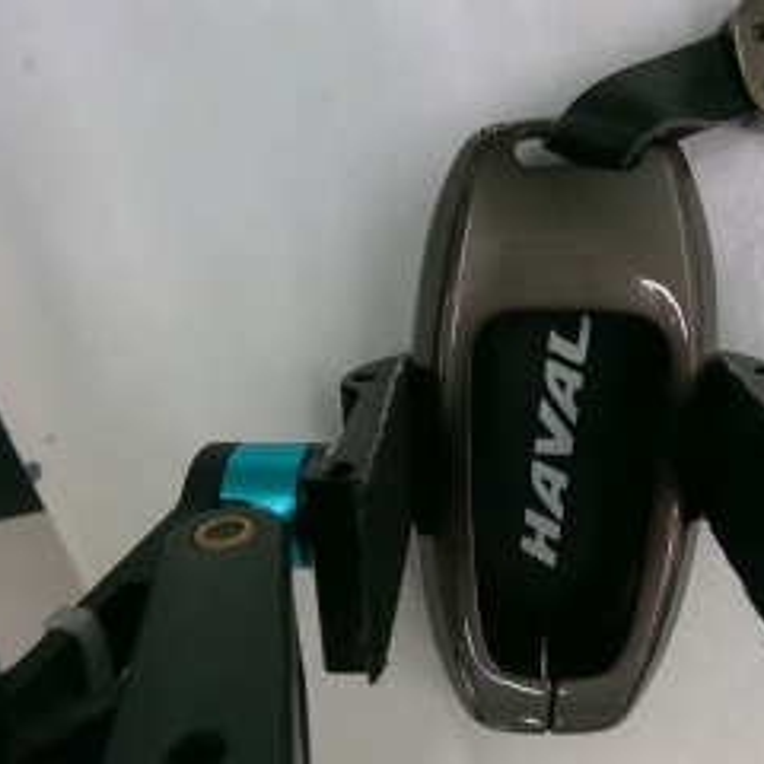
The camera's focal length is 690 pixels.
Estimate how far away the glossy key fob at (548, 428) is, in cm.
9.1
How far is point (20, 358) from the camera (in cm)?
13.2
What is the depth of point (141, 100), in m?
0.121
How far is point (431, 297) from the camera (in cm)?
8.9
